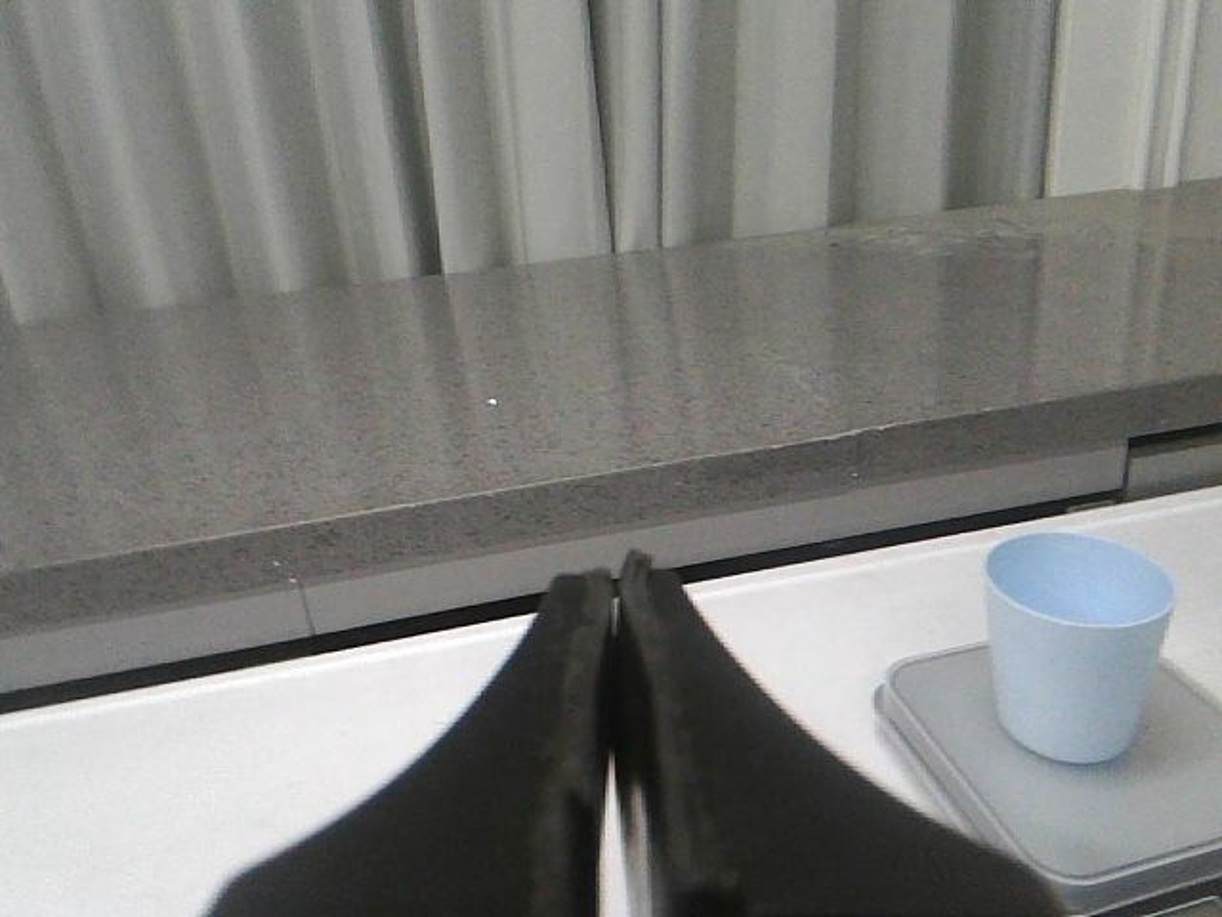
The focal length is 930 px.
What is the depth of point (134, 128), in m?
1.038
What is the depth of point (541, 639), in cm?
10.2
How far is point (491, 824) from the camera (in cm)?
6.6
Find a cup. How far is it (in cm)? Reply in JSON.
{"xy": [1079, 602], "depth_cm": 44.0}
